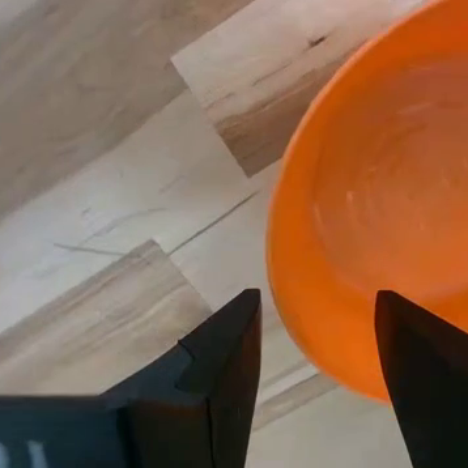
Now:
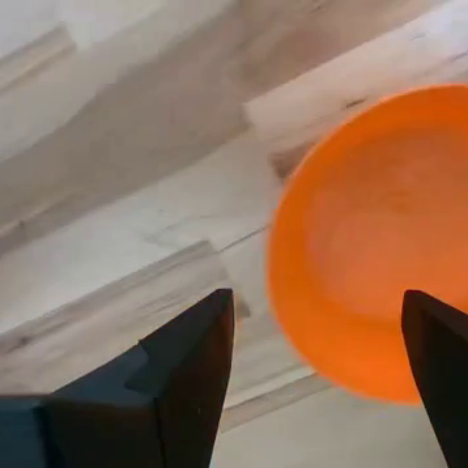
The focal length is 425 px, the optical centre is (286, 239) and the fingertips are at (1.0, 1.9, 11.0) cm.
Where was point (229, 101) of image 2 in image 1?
[150, 55]
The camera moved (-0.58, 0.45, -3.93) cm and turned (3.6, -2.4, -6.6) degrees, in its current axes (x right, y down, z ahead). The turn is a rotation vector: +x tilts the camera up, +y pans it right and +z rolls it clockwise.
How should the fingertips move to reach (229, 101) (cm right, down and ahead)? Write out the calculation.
In image 1: (150, 55)
Lens distortion: small
Without the rotation = (150, 55) rotated by (-3.6, 2.4, 6.6) degrees = (192, 75)
Shift in x = 192 - 229 = -37 px
Pixels from centre = 192 - 286 = -94 px
Depth = (focal length * move right - pixels from centre * move ahead) / shift = (425 * (-0.58) - (-94) * (-3.93)) / (-37) = (-246.5 - 369.42) / (-37) = -615.92 / (-37) = 16.6 cm
Right of the camera = (x - centre x) * depth / focal length = (229 - 286) * 16.6 / 425 = -2.2 cm
Down from the camera = (y - centre y) * depth / focal length = (101 - 239) * 16.6 / 425 = -5.4 cm
From the fingertips = (right, down, depth) - fingertips = (-2.2, -5.4, 16.6) - (1.0, 1.9, 11.0) = (-3.2, -7.3, 5.6) cm
Is that point where the fingertips would close? no
